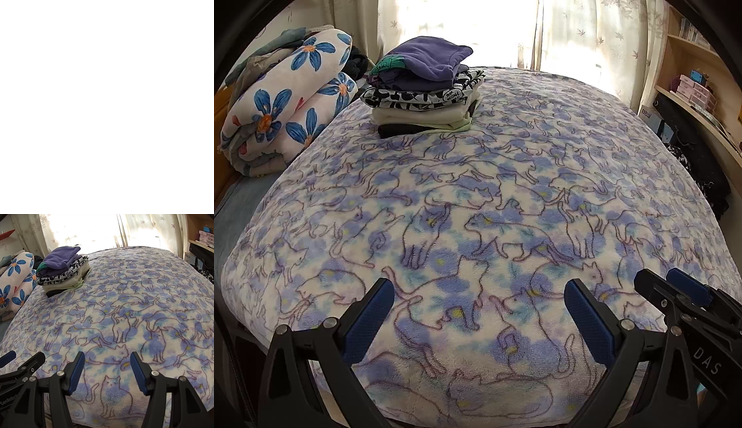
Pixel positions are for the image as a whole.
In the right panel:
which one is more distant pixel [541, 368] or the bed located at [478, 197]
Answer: the bed located at [478, 197]
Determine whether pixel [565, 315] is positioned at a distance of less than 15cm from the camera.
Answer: no
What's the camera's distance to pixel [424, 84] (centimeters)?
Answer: about 40.9cm
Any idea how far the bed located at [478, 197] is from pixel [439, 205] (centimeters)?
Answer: about 6.7cm
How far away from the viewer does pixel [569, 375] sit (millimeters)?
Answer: about 158mm
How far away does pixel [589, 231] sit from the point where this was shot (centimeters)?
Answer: about 30.7cm
